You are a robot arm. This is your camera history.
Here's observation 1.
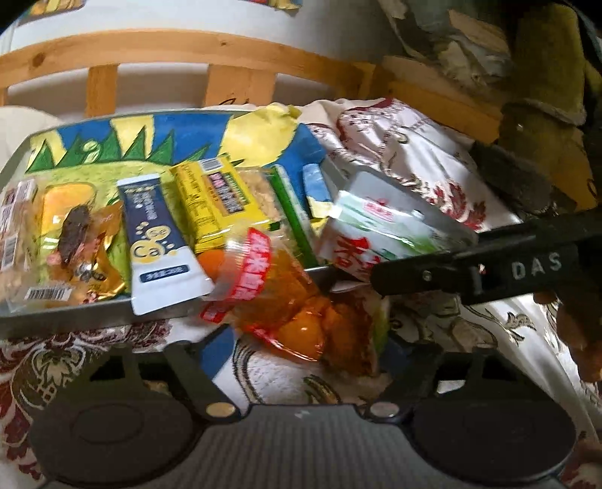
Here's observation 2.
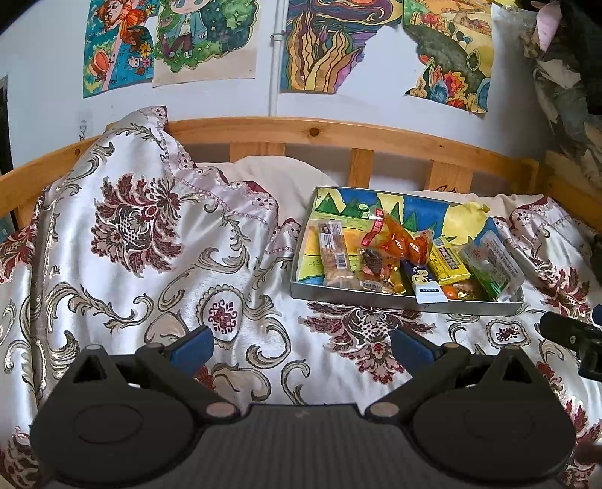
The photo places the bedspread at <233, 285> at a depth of 33.0 centimetres.
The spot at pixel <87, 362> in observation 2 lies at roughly 6.9 centimetres from the camera.
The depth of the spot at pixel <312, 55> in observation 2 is 49.4 centimetres.
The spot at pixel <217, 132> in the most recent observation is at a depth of 52.9 centimetres.
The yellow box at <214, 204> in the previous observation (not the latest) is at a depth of 18.8 centimetres.
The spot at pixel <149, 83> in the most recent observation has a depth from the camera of 50.4 centimetres.
